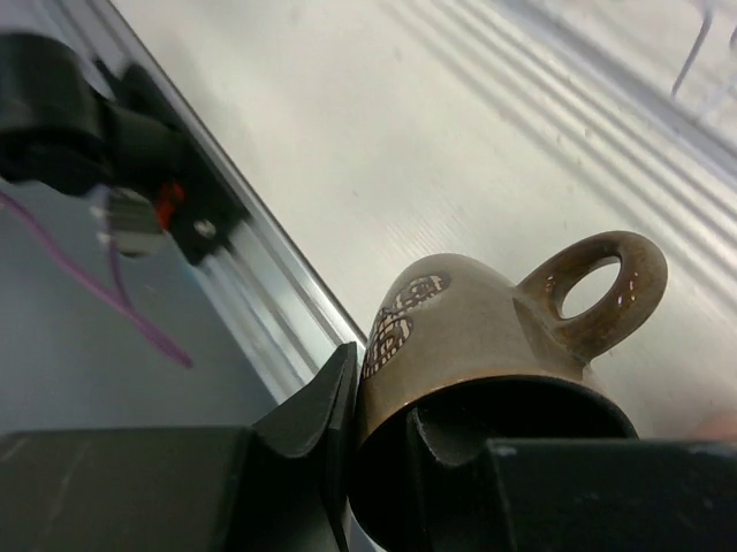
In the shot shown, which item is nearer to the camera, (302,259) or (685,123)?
(685,123)

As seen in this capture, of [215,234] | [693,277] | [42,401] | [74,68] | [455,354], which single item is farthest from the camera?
[42,401]

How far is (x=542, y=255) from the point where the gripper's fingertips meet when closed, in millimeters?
152

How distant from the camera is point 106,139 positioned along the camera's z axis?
1.017 ft

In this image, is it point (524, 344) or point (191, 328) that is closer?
point (524, 344)

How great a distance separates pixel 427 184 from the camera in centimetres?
29.1

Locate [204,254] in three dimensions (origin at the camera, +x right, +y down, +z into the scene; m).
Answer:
(-0.143, -0.023, 0.372)

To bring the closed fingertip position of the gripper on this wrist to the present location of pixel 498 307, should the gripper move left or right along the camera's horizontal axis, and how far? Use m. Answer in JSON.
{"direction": "right", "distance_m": 0.029}

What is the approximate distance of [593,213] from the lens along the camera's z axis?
0.249 m

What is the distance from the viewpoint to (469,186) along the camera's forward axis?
0.279 meters

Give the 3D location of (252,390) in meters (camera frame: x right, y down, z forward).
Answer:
(-0.099, 0.085, 0.359)

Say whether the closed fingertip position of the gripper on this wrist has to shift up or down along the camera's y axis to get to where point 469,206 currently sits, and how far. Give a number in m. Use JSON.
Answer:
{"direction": "up", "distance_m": 0.065}

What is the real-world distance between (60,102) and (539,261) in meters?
0.303

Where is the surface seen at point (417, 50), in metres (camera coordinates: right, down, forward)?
(0.026, -0.152, 0.292)

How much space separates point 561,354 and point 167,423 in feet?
1.346

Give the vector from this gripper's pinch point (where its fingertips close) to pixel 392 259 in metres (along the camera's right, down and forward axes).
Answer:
(0.011, -0.034, 0.154)

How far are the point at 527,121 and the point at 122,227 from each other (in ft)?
1.195

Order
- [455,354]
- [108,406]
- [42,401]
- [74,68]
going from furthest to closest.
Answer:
[42,401], [108,406], [74,68], [455,354]

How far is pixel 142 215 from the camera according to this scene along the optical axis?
0.410 metres

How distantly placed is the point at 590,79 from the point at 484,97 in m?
0.059

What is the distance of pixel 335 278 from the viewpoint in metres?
0.323

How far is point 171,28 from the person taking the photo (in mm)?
394

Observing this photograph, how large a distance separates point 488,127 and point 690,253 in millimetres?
130

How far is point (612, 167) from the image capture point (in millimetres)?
244

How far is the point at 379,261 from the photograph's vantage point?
1.010 feet

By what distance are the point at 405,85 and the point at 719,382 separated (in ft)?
0.811
